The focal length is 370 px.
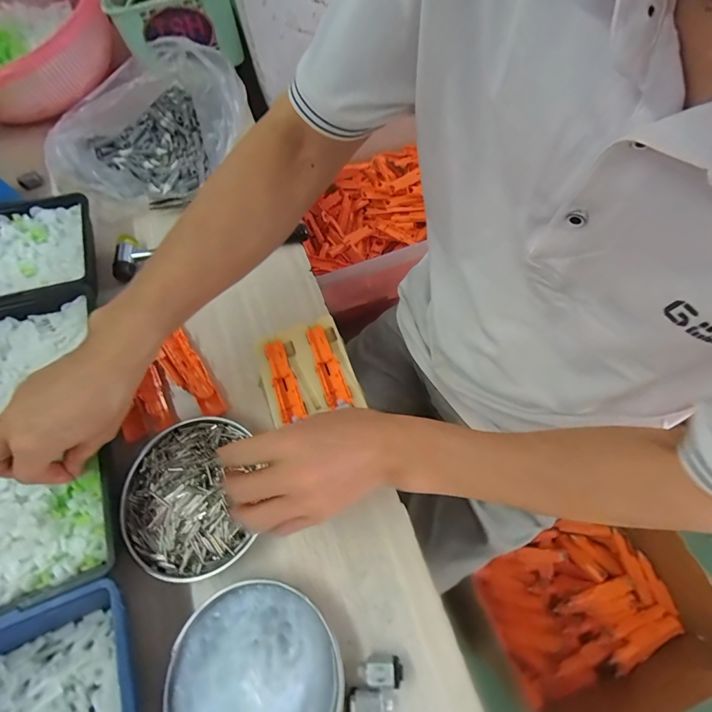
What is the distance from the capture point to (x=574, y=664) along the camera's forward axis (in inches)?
22.72

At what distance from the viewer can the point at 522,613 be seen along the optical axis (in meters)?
0.62

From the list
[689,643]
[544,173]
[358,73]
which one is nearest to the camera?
[544,173]

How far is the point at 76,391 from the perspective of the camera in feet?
0.86

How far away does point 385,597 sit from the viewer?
309 mm

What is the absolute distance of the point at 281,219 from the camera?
0.32 metres

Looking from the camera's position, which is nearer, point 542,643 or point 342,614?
point 342,614

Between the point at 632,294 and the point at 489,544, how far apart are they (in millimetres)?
325

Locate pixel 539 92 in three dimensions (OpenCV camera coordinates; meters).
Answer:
(0.102, -0.147, 0.206)

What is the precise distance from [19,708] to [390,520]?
310 mm

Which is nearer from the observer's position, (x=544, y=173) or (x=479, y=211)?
(x=544, y=173)

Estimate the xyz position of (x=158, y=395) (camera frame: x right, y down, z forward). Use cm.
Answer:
(-20.8, 4.2, 39.0)

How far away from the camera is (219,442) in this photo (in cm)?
35.6

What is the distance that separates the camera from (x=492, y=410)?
1.347 feet

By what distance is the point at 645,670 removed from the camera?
1.814 ft

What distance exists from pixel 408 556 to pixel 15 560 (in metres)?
0.31

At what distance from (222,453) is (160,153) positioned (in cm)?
48.6

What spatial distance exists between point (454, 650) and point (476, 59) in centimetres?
41.6

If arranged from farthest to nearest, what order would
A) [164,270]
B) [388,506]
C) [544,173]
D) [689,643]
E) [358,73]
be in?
[689,643] > [388,506] > [164,270] > [358,73] > [544,173]

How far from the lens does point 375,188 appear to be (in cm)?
79.2

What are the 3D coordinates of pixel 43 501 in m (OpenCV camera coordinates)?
(-0.270, 0.126, 0.320)

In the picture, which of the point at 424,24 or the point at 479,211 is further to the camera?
the point at 479,211

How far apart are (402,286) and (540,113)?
319 mm
